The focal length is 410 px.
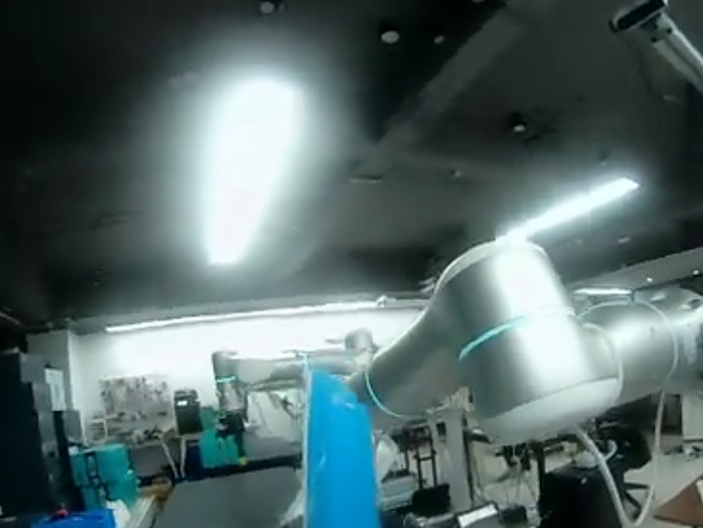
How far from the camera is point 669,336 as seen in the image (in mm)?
370

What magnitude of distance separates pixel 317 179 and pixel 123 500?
270.3 cm

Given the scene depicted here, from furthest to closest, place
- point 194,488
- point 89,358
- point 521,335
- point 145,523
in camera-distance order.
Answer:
point 89,358, point 194,488, point 145,523, point 521,335

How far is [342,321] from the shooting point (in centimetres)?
559.4

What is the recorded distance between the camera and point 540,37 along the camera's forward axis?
2.00 m

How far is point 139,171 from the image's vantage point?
9.054 feet

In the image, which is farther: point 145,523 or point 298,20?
point 298,20

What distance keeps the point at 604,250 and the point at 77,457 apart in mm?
6298

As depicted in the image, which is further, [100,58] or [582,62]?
[582,62]

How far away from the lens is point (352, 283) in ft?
17.71

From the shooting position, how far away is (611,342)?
33.5cm

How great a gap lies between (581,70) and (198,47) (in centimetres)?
233.7

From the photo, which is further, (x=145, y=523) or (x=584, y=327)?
(x=145, y=523)

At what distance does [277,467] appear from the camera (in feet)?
7.19

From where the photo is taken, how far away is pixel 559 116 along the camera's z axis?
2.77 m

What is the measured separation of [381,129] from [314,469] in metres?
2.78

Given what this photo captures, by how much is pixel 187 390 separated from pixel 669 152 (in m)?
6.32

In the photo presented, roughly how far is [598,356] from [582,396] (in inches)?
1.82

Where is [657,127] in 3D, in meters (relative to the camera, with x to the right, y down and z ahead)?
(2.615, -1.386, 2.685)

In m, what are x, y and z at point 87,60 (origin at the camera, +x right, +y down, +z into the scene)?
(-1.391, -1.206, 1.663)

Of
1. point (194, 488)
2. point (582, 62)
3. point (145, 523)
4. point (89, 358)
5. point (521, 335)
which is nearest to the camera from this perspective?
point (521, 335)

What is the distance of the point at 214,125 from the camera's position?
2.48 meters

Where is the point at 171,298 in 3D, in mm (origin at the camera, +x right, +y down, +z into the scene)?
(-2328, 365, 4914)
